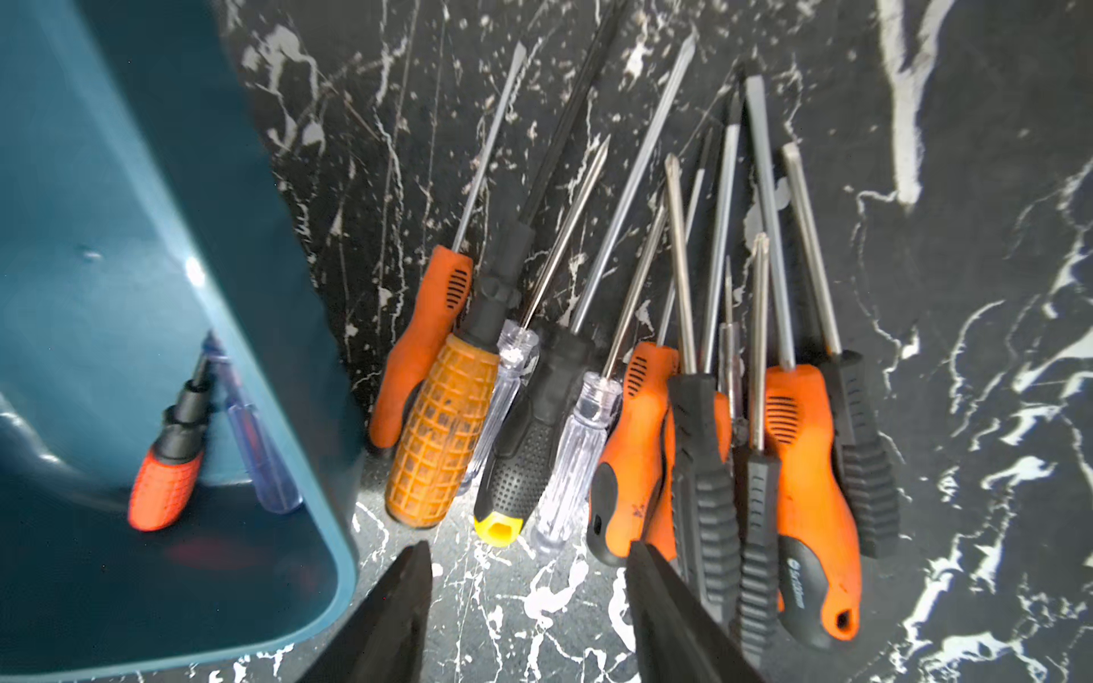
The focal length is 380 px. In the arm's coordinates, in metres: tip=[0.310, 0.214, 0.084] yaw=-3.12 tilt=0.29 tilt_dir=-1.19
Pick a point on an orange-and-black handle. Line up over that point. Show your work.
Orange-and-black handle: pixel (157, 499)
Where the gripper would land: (549, 461)
Error right in the picture ≈ -0.158 m
Error up in the picture ≈ -0.019 m
Picture right, in the arm's axes = (cos(yaw), sin(yaw)) = (cos(-3.12), sin(-3.12)) = (-1.000, -0.022)
Picture up, in the arm's axes = (-sin(yaw), cos(yaw)) = (0.022, -1.000)
Move = error right * picture right + error up * picture up = -0.158 * (-1.000, -0.022) + (-0.019) * (0.022, -1.000) = (0.158, 0.022) m
Goal = tip + move = (0.310, 0.214) + (0.158, 0.022) = (0.468, 0.236) m
Length of the move = sqrt(0.158^2 + 0.022^2) = 0.160 m
Lined up before moving (within 0.02 m)? 0.160 >= 0.02, so no
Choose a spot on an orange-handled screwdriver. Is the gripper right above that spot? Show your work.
Orange-handled screwdriver: pixel (446, 283)
Where the gripper would land: (549, 461)
Error right in the picture ≈ -0.040 m
Error up in the picture ≈ 0.062 m
Picture right, in the arm's axes = (cos(yaw), sin(yaw)) = (cos(-3.12), sin(-3.12)) = (-1.000, -0.022)
Picture up, in the arm's axes = (-sin(yaw), cos(yaw)) = (0.022, -1.000)
Move = error right * picture right + error up * picture up = -0.040 * (-1.000, -0.022) + 0.062 * (0.022, -1.000) = (0.041, -0.061) m
Goal = tip + move = (0.310, 0.214) + (0.041, -0.061) = (0.351, 0.153) m
Length of the move = sqrt(0.041^2 + (-0.061)^2) = 0.073 m
Lined up (within 0.02 m)? 0.073 >= 0.02, so no
